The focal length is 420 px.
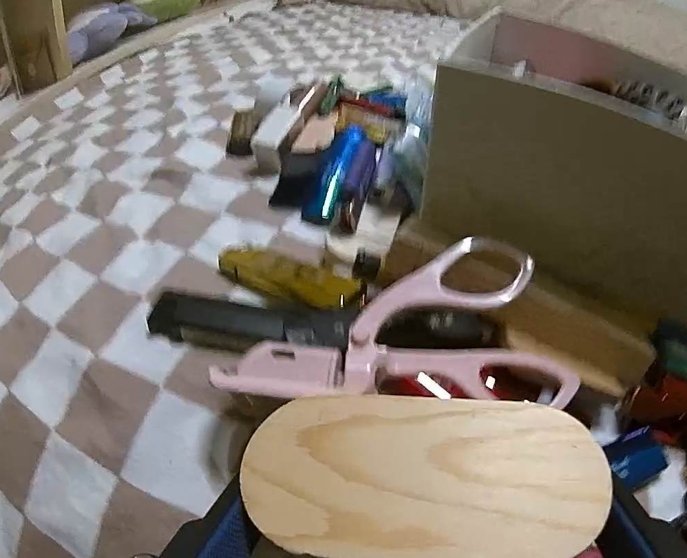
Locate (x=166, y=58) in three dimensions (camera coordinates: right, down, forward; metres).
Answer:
(-0.273, -0.335, 0.531)

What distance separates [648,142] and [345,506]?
0.157m

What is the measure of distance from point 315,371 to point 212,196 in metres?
0.176

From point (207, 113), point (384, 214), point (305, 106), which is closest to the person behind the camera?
point (384, 214)

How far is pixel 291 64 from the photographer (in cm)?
49.6

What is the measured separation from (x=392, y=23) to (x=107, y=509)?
2.806 ft

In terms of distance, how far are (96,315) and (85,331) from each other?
0.033 ft

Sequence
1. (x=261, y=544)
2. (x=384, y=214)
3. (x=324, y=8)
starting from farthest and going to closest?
1. (x=324, y=8)
2. (x=384, y=214)
3. (x=261, y=544)

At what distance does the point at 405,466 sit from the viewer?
86 mm

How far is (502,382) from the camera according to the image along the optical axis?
0.491 feet

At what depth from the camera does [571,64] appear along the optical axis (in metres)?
0.313

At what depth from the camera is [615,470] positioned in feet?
0.391

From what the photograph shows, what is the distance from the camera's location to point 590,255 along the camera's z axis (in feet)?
0.542

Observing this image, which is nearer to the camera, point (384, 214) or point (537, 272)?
point (537, 272)

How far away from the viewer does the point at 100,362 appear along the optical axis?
0.516ft

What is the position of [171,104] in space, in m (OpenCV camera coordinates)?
(-0.180, -0.182, 0.382)

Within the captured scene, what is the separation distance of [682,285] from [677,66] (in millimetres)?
934

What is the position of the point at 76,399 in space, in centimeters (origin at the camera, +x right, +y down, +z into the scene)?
(-11.3, 4.2, 14.4)

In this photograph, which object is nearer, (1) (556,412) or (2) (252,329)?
(1) (556,412)

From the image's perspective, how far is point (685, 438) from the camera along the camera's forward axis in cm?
13.1

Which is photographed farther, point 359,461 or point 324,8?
point 324,8

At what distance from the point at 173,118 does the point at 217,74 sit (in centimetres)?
14.6

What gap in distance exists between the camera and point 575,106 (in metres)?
0.128
